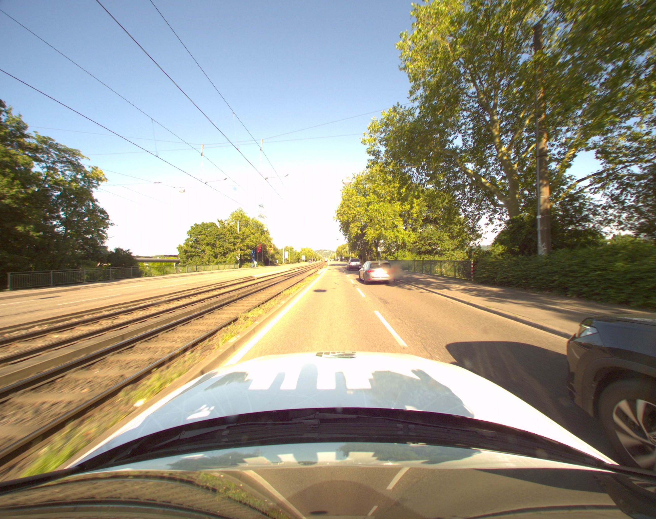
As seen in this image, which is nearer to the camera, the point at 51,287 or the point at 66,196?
the point at 51,287

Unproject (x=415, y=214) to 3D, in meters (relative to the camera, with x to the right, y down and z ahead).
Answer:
(15.18, -7.87, 44.87)

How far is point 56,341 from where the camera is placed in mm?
5202

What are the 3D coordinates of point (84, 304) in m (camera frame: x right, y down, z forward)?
(-10.64, 1.94, 10.51)

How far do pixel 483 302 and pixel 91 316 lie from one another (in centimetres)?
1278

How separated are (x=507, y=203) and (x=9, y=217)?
30.2m

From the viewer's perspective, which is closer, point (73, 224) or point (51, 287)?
point (51, 287)

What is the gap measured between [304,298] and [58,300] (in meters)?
12.5

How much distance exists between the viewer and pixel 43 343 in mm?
5639

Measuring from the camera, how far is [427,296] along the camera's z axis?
986 centimetres

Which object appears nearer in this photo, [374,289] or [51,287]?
[374,289]

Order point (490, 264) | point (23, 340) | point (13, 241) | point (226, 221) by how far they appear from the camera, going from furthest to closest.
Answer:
point (226, 221) → point (13, 241) → point (490, 264) → point (23, 340)

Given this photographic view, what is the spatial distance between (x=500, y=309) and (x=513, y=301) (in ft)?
4.79

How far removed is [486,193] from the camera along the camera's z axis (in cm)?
1868

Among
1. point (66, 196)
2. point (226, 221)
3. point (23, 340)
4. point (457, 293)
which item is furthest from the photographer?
point (226, 221)

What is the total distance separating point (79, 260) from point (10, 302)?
645 inches

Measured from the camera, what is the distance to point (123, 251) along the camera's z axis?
3196 cm

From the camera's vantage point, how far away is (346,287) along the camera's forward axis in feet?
43.7

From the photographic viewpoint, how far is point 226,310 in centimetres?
879

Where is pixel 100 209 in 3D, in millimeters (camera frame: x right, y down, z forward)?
(-27524, -5708, 29134)

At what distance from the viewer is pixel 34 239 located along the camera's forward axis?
53.8 feet

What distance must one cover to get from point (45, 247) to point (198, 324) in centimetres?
2193

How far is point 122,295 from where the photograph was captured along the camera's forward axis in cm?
1277
